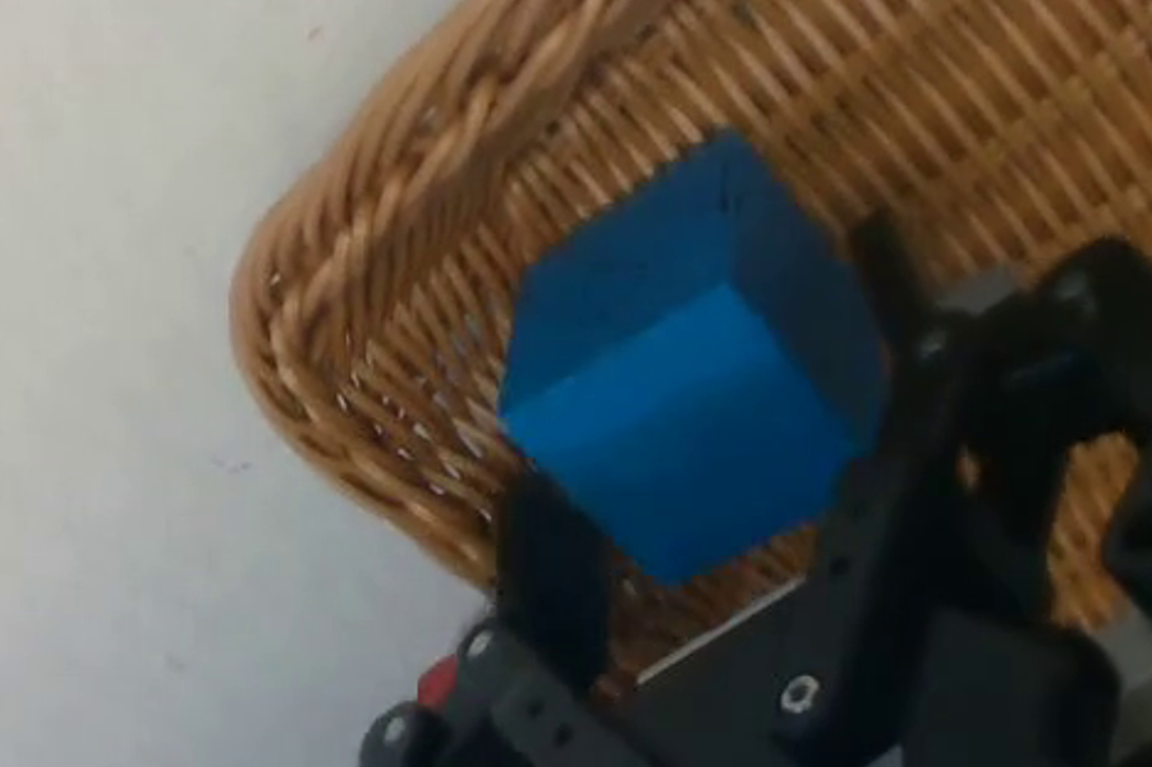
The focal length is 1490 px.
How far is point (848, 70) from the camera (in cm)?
27.3
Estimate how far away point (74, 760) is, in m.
0.42
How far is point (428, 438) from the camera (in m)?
0.28
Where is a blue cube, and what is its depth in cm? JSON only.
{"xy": [696, 379], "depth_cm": 23.8}
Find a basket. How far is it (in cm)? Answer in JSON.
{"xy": [1035, 121], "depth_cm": 27.7}
